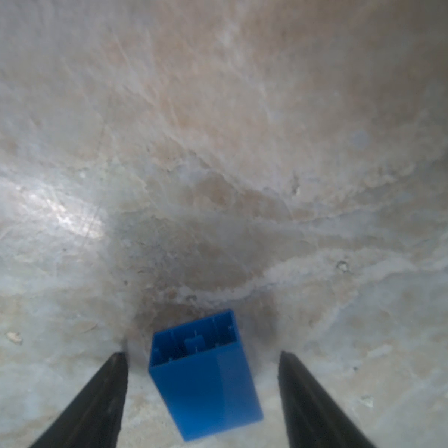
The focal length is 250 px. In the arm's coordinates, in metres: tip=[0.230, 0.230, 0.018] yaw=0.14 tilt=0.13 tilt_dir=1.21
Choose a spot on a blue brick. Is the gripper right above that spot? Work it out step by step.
Blue brick: pixel (204, 383)
Spot straight below the gripper: (200, 367)
Gap right in the image ≈ 0.000 m
Gap up in the image ≈ 0.003 m
Image right, in the arm's axes = (cos(yaw), sin(yaw)) = (cos(0.14), sin(0.14)) = (0.990, 0.140)
Image up, in the arm's axes = (-sin(yaw), cos(yaw)) = (-0.140, 0.990)
Move = gap right × image right + gap up × image up = 0.000 × (0.990, 0.140) + 0.003 × (-0.140, 0.990) = (0.000, 0.003) m
Goal = tip + move = (0.230, 0.230) + (0.000, 0.003) = (0.230, 0.233) m
Length of the move = √(0.000² + 0.003²) = 0.003 m
Lined up (within 0.02 m)? 0.003 < 0.02, so yes
